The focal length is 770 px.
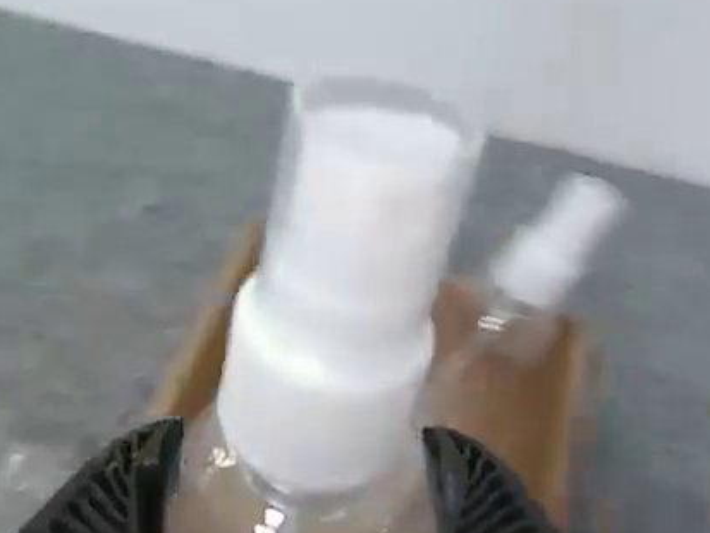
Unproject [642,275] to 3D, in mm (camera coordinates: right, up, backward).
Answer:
(168, -6, -458)

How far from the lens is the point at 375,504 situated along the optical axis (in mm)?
118

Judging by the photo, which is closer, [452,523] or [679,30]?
[452,523]

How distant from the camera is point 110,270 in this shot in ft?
1.451

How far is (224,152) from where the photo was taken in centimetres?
51.8

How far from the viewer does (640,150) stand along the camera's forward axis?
0.622m

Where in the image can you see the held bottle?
[348,289]

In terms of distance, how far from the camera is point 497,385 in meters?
0.423

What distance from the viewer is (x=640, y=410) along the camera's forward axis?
39.9cm

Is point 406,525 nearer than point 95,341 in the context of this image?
Yes

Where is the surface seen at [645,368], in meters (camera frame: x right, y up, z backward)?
(0.154, -0.055, -0.415)

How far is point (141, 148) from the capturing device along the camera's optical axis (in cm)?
50.9

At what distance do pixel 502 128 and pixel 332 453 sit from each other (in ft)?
1.799

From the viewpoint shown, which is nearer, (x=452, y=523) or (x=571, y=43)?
(x=452, y=523)

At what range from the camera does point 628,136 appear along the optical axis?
618 millimetres

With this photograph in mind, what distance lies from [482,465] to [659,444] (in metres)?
0.308

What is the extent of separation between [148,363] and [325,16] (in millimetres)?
320

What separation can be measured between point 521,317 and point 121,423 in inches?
8.45
